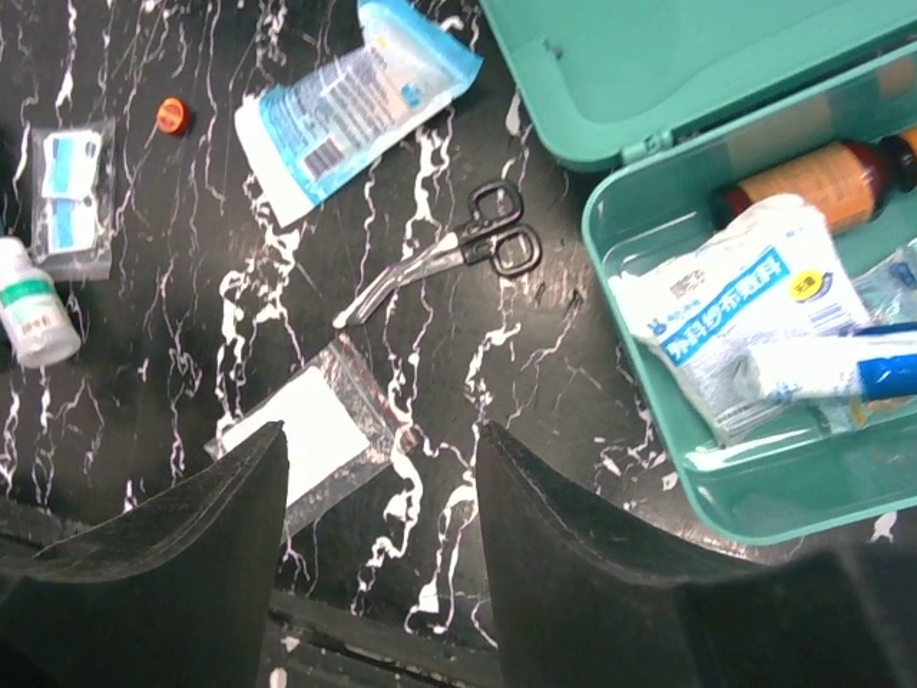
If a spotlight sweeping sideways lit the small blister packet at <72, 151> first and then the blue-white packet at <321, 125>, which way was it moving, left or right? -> right
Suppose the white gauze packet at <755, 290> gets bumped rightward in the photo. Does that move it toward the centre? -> no
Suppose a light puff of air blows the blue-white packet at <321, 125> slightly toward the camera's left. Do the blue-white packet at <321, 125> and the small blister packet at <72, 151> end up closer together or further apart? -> closer together
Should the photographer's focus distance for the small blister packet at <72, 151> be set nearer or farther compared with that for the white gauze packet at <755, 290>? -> farther
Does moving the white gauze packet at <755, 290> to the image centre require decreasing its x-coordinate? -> yes
